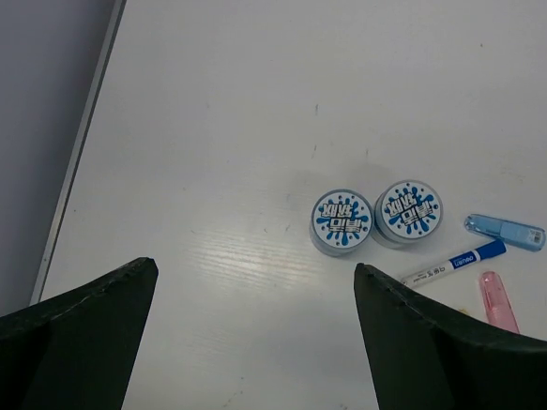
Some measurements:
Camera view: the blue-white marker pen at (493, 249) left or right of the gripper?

right

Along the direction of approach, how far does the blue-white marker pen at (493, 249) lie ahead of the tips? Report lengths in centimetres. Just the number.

16.4

